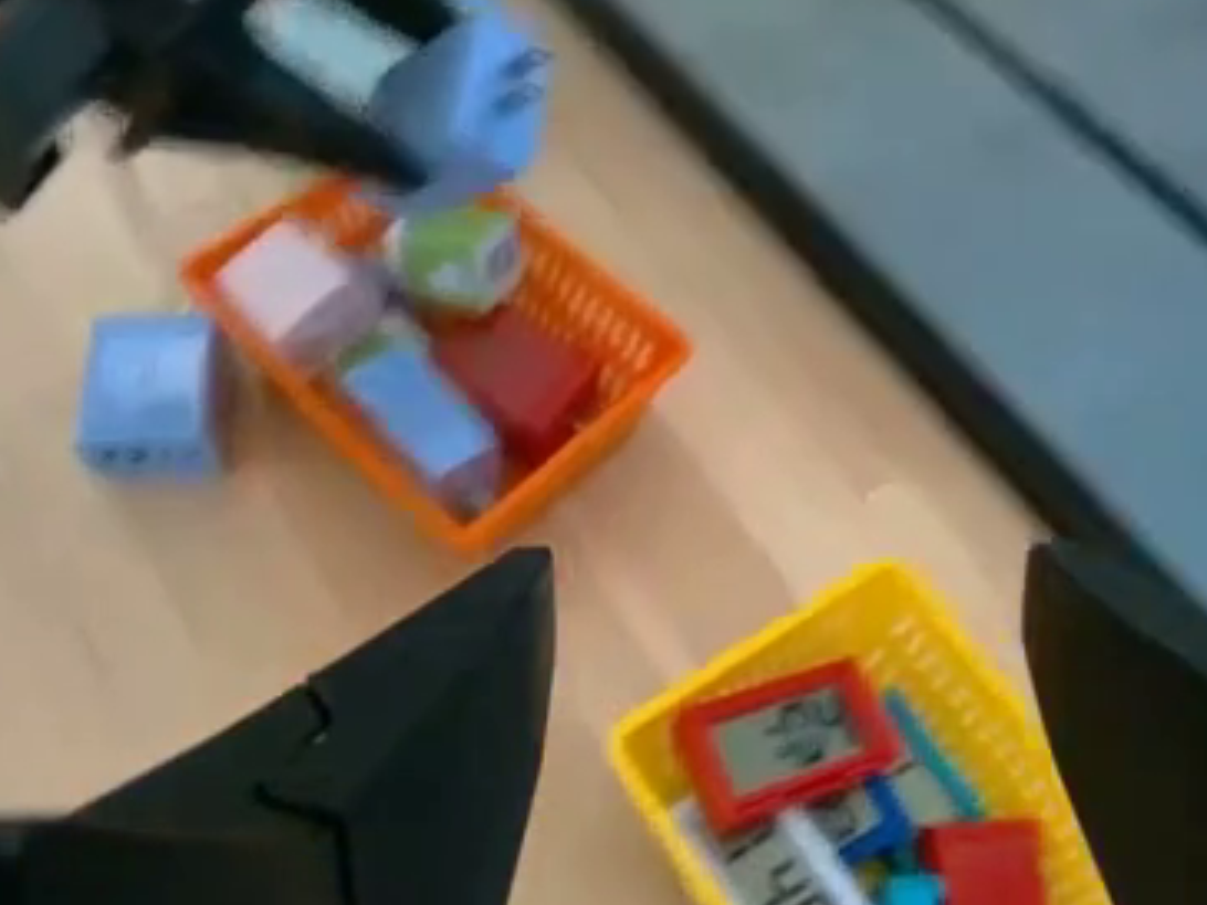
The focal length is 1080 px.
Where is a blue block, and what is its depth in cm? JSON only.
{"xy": [150, 386], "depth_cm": 38.3}
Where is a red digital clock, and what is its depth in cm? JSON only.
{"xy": [784, 744], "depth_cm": 31.7}
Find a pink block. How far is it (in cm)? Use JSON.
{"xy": [303, 290], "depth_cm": 37.5}
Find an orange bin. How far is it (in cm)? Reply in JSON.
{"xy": [578, 303], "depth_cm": 41.3}
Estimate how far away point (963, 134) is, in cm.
184.9
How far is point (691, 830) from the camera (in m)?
0.318
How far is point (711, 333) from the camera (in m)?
0.463
